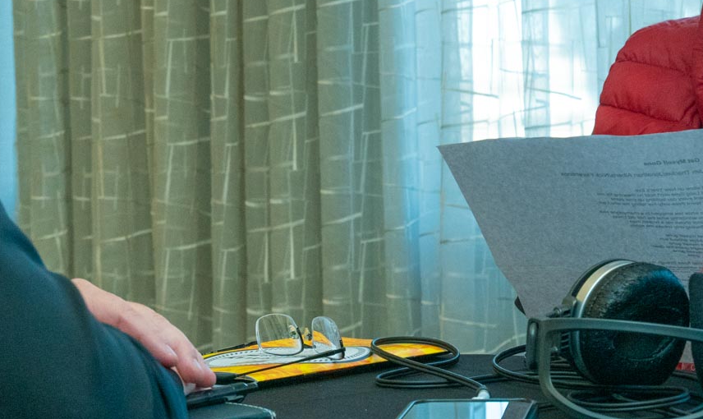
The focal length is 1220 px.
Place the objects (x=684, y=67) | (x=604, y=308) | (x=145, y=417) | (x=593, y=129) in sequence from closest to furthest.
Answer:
1. (x=145, y=417)
2. (x=604, y=308)
3. (x=684, y=67)
4. (x=593, y=129)

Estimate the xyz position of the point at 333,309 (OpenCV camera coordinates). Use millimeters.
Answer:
(-35, 187, 2318)

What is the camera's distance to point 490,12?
2.21 m

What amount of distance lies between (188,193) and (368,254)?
0.42 meters

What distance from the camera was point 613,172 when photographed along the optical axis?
1014mm

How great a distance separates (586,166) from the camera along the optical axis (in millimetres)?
1023

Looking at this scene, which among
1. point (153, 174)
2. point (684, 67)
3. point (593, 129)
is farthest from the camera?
point (153, 174)

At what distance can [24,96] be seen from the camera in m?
2.67

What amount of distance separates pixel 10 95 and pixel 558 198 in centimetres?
207

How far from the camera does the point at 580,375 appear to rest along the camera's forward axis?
3.56 ft

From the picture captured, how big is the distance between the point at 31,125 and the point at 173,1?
0.45m

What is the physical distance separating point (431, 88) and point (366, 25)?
176 mm

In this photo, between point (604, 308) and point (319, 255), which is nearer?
point (604, 308)

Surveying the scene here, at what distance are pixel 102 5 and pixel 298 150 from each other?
562 millimetres

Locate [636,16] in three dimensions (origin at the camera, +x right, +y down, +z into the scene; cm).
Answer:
(48, -33, 206)

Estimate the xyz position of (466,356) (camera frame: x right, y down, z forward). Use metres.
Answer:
(0.12, 0.16, 1.34)

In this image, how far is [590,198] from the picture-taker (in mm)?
1047

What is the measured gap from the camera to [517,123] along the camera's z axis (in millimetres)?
2187

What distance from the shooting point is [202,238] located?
253 cm

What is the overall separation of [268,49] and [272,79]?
0.07m

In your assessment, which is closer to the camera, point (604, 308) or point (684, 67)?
point (604, 308)

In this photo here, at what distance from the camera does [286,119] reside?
7.69 feet

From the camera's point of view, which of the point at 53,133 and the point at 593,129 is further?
the point at 53,133
